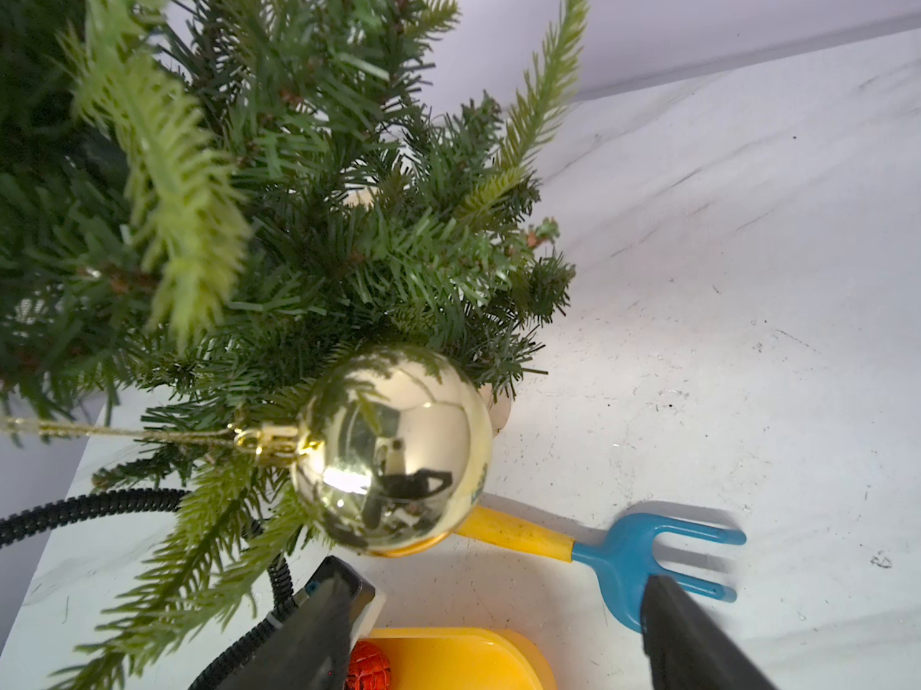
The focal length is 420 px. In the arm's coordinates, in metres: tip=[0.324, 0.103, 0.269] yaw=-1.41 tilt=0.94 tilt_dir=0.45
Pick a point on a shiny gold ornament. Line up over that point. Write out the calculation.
Shiny gold ornament: at (392, 457)
Going straight down, the gripper lands at: (615, 576)
Gap right in the picture ~ -0.026 m
Gap up in the picture ~ 0.032 m
Picture right, in the arm's axes = (cos(yaw), sin(yaw)) = (cos(-1.41), sin(-1.41)) = (0.160, -0.987)
Picture up, in the arm's axes = (-sin(yaw), cos(yaw)) = (0.987, 0.160)
Move = gap right * picture right + gap up * picture up = -0.026 * (0.160, -0.987) + 0.032 * (0.987, 0.160) = (0.027, 0.031) m
Goal = tip + move = (0.324, 0.103) + (0.027, 0.031) = (0.351, 0.134) m
Distance to move = sqrt(0.027**2 + 0.031**2) = 0.041 m
Already lined up (within 0.02 m)? 0.041 >= 0.02, so no
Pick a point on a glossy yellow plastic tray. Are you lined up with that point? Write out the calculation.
Glossy yellow plastic tray: at (471, 678)
Going straight down, the gripper lands at: (615, 576)
Gap right in the picture ~ -0.118 m
Gap up in the picture ~ -0.069 m
Picture right, in the arm's axes = (cos(yaw), sin(yaw)) = (cos(-1.41), sin(-1.41)) = (0.160, -0.987)
Picture up, in the arm's axes = (-sin(yaw), cos(yaw)) = (0.987, 0.160)
Move = gap right * picture right + gap up * picture up = -0.118 * (0.160, -0.987) + (-0.069) * (0.987, 0.160) = (-0.087, 0.105) m
Goal = tip + move = (0.324, 0.103) + (-0.087, 0.105) = (0.237, 0.208) m
Distance to move = sqrt((-0.087)**2 + 0.105**2) = 0.136 m
Lined up (within 0.02 m)? 0.136 >= 0.02, so no
